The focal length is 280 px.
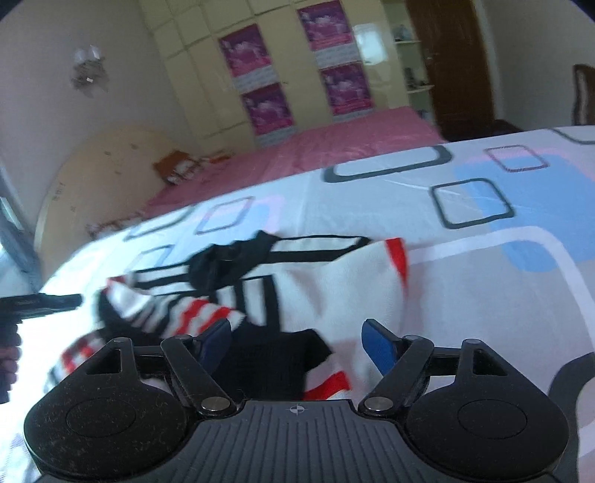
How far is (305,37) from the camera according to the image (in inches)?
71.59

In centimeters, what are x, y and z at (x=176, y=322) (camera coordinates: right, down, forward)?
(-14.3, 7.6, 29.9)

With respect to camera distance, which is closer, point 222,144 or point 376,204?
point 376,204

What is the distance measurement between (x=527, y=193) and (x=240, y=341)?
42.1 centimetres

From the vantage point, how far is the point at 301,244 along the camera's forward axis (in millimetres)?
360

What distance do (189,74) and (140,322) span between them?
2.651 meters

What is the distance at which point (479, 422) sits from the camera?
0.044 metres

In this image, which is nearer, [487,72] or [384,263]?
[384,263]

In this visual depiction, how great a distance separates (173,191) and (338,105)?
1.581 m

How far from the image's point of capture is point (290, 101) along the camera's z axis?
7.281ft

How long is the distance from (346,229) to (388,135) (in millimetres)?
1183

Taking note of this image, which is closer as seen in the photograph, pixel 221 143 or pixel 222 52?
pixel 222 52

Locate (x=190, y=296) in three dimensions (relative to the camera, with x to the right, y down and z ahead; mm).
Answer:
(-139, 50, 339)

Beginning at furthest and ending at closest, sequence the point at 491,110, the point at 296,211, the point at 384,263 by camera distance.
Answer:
the point at 491,110 → the point at 296,211 → the point at 384,263

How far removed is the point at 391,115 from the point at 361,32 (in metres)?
0.997

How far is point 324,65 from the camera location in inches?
77.82

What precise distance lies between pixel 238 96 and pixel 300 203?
2.308 metres

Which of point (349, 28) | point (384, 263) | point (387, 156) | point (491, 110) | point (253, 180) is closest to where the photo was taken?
point (384, 263)

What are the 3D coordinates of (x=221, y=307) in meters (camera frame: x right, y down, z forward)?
(-0.086, 0.055, 0.302)

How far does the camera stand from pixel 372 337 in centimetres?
11.4

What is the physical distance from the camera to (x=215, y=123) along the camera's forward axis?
7.840 feet

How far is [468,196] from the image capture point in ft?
1.086

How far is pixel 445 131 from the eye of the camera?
2425mm
